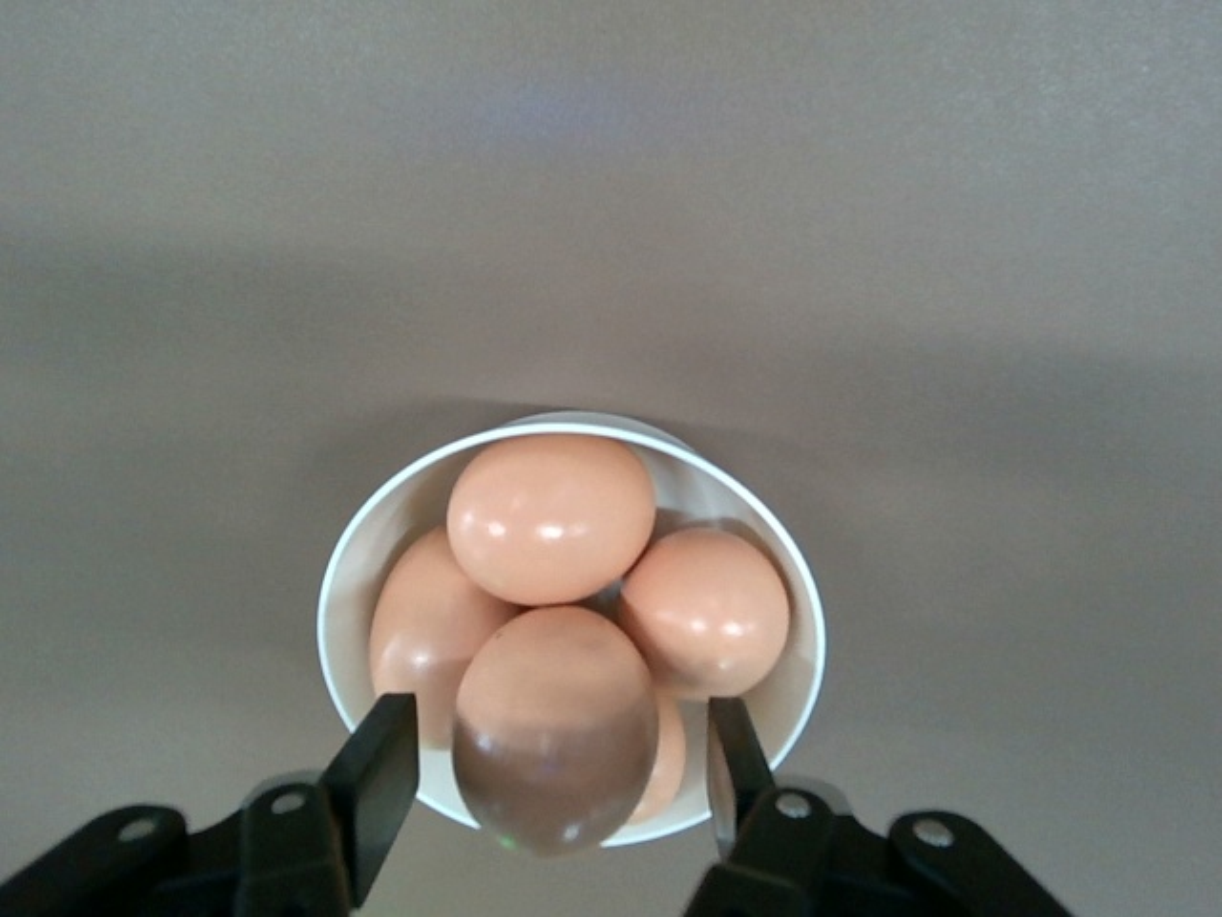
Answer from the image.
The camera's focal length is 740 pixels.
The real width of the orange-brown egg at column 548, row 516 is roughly 48 millimeters.
